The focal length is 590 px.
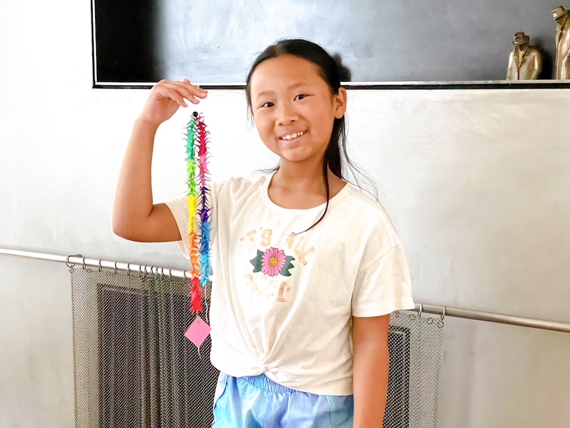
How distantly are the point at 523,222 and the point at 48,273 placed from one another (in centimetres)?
136

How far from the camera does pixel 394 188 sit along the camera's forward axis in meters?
1.32

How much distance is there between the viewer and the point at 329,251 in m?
0.89

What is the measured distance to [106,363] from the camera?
165 cm

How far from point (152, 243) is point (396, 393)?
77cm

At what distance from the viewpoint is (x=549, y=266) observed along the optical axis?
1213 millimetres

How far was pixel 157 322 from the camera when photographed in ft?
5.06

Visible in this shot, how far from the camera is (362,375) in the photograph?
0.90 metres

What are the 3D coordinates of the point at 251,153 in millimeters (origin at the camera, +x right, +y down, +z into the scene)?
(-83, -152, 1477)

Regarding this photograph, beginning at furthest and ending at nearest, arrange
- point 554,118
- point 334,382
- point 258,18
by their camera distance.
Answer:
point 258,18, point 554,118, point 334,382

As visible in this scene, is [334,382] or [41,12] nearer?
[334,382]

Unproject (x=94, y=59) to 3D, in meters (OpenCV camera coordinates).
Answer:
(-0.52, -0.42, 1.61)

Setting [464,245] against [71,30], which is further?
[71,30]

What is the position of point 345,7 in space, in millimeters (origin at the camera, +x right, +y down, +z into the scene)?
(144, -494, 1408)

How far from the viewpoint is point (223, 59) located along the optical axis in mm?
1589

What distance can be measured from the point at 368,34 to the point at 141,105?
0.62m

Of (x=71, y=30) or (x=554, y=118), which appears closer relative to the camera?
(x=554, y=118)

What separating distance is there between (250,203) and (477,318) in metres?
0.57

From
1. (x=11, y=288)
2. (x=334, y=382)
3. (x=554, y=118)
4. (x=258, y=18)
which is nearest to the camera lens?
(x=334, y=382)

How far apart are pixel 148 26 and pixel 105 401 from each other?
1094 millimetres

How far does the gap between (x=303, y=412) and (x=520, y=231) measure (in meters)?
0.63

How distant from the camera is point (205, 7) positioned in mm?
1601

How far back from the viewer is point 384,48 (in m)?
1.38
